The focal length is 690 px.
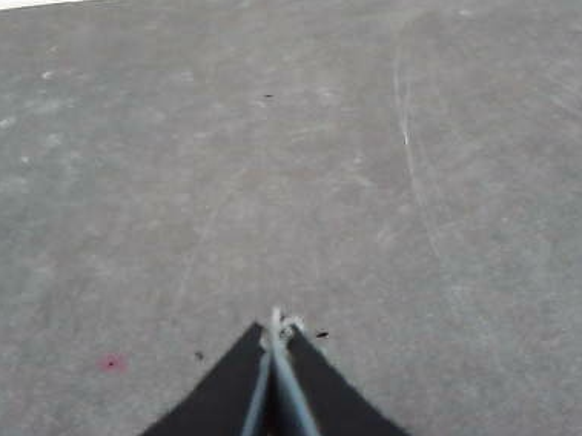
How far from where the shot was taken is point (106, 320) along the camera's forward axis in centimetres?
31.4

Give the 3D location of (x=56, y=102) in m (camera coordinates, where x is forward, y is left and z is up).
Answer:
(0.512, 0.175, 0.086)

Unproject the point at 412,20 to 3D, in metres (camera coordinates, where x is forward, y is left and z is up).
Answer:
(0.602, -0.106, 0.172)

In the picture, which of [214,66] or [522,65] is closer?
[522,65]

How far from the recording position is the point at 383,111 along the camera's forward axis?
18.27 inches

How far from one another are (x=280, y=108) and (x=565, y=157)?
0.188 m

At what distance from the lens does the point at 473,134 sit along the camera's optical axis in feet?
1.409

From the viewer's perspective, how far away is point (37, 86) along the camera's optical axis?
1.768ft

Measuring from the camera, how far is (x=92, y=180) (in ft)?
1.363

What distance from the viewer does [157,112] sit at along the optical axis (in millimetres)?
486

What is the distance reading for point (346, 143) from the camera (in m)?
0.432

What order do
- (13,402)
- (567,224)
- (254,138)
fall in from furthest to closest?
(254,138)
(567,224)
(13,402)

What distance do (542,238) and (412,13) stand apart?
1.107ft

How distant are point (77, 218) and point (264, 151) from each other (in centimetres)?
12.1

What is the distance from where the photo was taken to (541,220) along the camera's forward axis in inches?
13.91

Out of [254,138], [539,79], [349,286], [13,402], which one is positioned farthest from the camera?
[539,79]

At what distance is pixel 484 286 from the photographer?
0.316 meters

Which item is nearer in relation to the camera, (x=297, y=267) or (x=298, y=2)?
(x=297, y=267)

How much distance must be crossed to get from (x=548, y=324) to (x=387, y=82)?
0.254 metres

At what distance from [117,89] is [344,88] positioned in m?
0.173

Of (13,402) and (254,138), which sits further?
(254,138)

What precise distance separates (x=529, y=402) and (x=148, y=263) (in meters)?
0.187

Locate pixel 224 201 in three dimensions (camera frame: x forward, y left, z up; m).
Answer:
(0.387, 0.037, 0.009)
